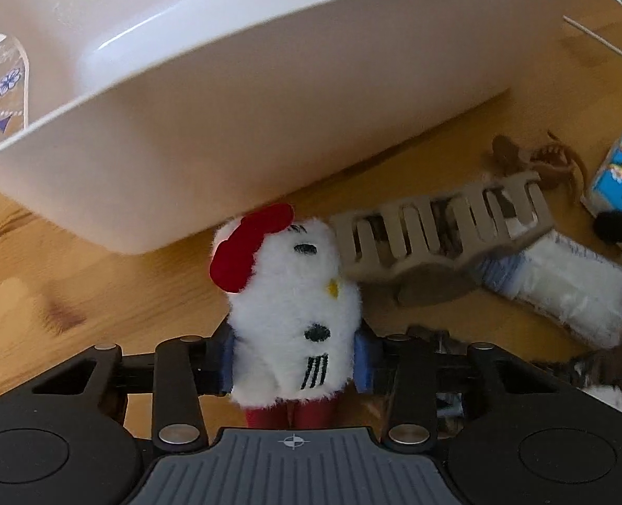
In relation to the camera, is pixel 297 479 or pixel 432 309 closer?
pixel 297 479

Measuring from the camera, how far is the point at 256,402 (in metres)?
0.111

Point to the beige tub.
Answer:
(243, 105)

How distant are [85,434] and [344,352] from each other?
88mm

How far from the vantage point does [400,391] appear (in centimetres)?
7.4

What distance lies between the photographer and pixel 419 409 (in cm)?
6.6

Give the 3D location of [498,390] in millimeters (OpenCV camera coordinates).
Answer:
(49, 36, 68)

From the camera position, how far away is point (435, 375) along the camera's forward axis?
7.9 cm

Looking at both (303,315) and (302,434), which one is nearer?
(302,434)

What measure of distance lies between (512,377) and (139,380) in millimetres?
112

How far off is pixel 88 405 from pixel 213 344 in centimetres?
4.8

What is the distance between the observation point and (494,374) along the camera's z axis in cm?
7.5

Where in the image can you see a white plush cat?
[296,297]

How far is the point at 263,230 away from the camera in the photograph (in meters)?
0.114

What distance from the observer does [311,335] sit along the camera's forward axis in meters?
0.111

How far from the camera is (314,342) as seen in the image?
0.112m

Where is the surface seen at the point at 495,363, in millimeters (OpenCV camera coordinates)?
(55, 33, 81)

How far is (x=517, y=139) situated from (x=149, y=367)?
236 millimetres

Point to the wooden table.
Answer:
(34, 282)

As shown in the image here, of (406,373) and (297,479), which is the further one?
(406,373)
